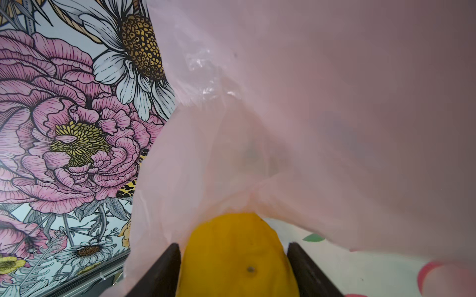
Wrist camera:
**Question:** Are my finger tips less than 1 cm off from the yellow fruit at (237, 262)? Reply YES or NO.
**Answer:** NO.

